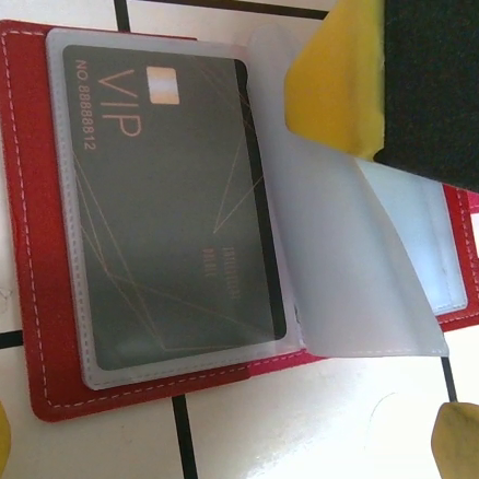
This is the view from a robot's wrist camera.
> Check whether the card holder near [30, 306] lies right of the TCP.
no
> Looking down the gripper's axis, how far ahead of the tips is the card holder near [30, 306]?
The card holder near [30, 306]: 2.2 centimeters.
